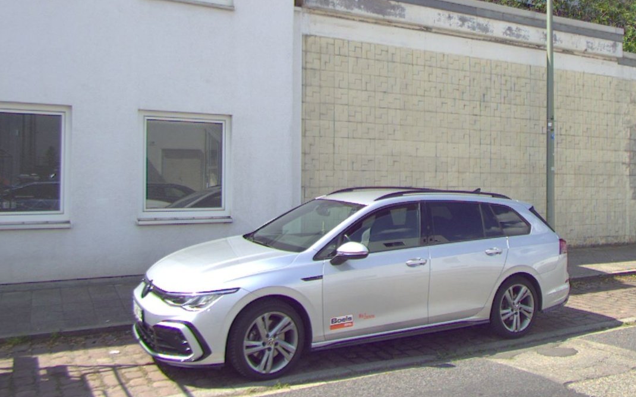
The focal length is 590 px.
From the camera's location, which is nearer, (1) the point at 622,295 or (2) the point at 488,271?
(2) the point at 488,271

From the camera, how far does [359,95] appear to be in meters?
9.41

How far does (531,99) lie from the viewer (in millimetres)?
11046

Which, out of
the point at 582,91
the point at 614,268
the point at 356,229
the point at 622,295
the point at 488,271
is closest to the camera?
the point at 488,271

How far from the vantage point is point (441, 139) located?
10.1 meters

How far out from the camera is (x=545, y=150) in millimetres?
10692

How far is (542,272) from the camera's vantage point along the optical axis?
627 cm

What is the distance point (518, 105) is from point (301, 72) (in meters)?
4.54

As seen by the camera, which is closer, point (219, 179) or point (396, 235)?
point (396, 235)

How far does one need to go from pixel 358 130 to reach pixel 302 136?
3.27ft

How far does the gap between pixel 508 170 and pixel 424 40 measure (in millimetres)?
2899

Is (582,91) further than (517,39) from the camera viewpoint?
Yes

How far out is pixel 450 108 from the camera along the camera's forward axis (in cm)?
1020

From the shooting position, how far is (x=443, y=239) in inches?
219

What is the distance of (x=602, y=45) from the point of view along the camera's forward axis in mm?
11660

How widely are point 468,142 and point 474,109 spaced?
60 centimetres

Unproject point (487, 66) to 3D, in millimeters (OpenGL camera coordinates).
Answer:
(3160, 2354, -10566)

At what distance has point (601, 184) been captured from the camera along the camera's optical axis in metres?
12.0

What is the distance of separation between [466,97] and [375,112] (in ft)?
6.49

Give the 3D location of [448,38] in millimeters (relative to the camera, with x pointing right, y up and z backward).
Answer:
(2335, 2742, -10144)

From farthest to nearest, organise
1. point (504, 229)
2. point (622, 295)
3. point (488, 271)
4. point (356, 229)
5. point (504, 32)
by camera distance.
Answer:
point (504, 32), point (622, 295), point (356, 229), point (504, 229), point (488, 271)

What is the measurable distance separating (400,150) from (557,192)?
3808 mm

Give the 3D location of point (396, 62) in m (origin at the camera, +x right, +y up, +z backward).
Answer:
(1.33, 2.19, -9.68)
